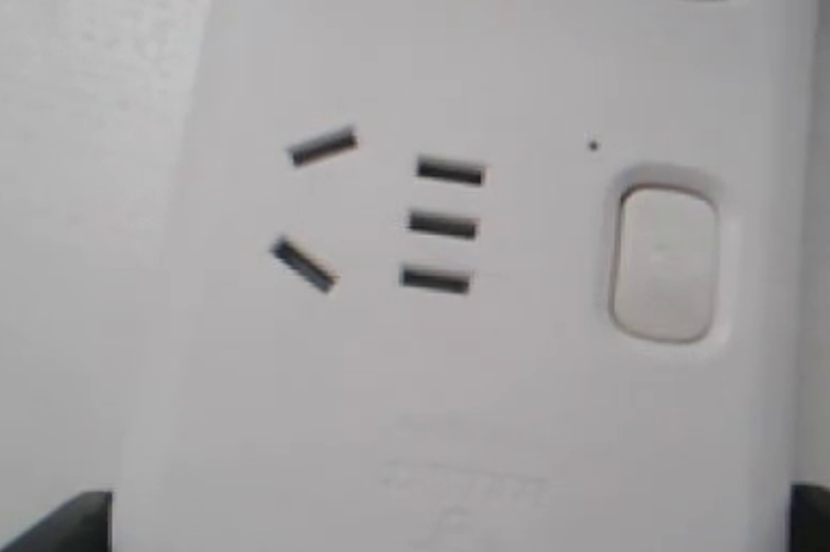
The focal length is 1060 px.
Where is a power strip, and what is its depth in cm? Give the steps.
Position in the image: (458, 464)
Endpoints: (166, 264), (794, 299)
Apparent span = √((794 - 166)² + (299 - 264)²) = 629 px
Actual span ≈ 6.6 cm
Depth = focal length × actual span / apparent span = 1060 × 6.6 / 629 = 11.1 cm
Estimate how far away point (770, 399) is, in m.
0.111
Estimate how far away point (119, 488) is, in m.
0.103
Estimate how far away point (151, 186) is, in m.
0.144
